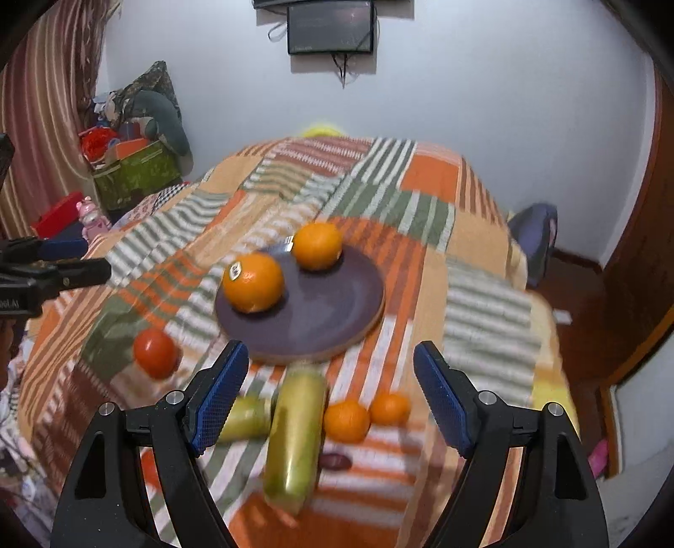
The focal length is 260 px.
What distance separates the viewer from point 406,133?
1092mm

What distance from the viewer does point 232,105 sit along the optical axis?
1.126m

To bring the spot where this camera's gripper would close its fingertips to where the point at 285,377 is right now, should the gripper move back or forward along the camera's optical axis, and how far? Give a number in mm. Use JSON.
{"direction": "forward", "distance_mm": 65}

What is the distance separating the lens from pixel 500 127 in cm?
91.4

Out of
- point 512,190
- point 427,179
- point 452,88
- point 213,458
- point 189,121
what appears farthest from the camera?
point 189,121

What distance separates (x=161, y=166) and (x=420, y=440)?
5.673 feet

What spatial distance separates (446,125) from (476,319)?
115.5 cm

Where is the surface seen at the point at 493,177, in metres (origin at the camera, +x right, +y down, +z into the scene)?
(0.870, -0.539, 1.106)

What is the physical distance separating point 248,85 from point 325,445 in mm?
1495

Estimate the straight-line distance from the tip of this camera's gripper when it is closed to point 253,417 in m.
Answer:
0.093

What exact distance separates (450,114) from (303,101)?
72.2 centimetres

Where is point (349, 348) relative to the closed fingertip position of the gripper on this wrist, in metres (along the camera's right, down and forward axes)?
(0.017, 0.027, 0.107)

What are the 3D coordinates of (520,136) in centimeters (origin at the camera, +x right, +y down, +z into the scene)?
(96.8, -72.1, 90.1)

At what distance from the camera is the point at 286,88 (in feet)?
3.399

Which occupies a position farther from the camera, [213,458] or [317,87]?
[317,87]

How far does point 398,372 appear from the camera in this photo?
21.5cm

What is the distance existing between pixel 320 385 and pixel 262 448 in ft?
0.228

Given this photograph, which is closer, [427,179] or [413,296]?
[413,296]

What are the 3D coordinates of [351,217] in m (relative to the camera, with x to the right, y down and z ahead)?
(0.036, -0.100, 0.411)

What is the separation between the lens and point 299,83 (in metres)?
1.008

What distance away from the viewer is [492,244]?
1.277 ft

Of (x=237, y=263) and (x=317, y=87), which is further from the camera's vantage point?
(x=317, y=87)

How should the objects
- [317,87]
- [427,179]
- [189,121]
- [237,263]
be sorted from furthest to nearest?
[189,121]
[317,87]
[427,179]
[237,263]

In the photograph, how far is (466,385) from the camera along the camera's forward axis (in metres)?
0.077

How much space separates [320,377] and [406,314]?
0.408ft

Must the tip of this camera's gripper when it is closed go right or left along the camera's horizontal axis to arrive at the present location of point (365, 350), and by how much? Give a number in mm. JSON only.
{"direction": "right", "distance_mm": 33}

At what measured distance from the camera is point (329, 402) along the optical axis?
0.662 feet
